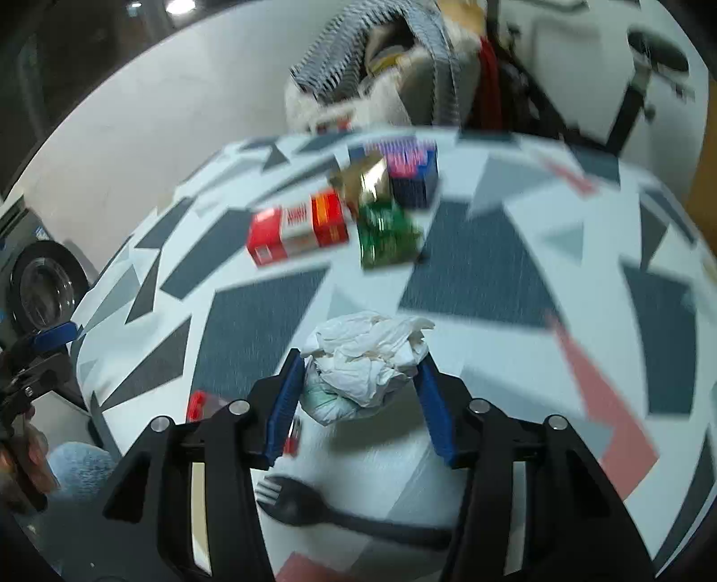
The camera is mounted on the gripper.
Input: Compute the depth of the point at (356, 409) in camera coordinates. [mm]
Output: 104
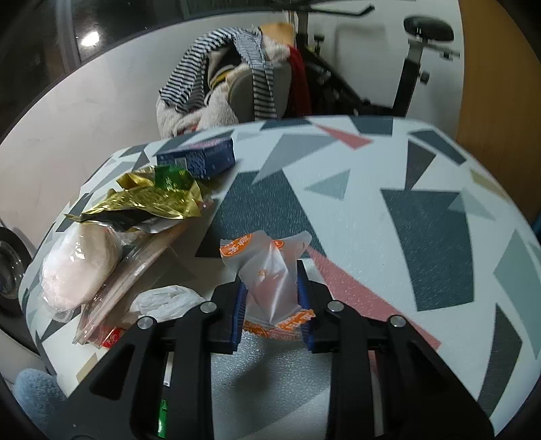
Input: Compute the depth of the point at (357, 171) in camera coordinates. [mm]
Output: 240
